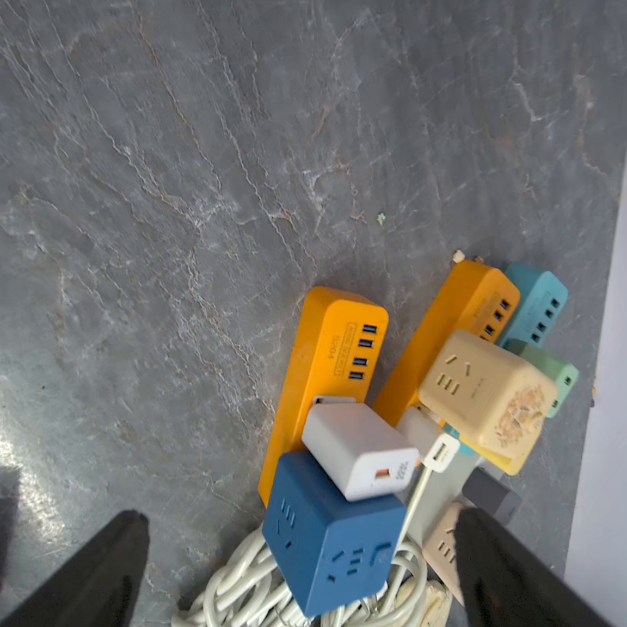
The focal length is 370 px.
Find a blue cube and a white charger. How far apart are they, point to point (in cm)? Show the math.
Blue cube: pixel (332, 543), depth ≈ 19.0 cm
White charger: pixel (358, 452), depth ≈ 19.5 cm
Offset across the image ≈ 4.5 cm
Depth offset = 19.5 − 19.0 = 0.5 cm
Distance = √(offset across the image² + depth offset²) = √(4.5² + 0.5²) = 4.5 cm
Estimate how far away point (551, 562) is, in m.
0.557
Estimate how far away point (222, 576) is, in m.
0.256
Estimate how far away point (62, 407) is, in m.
0.207
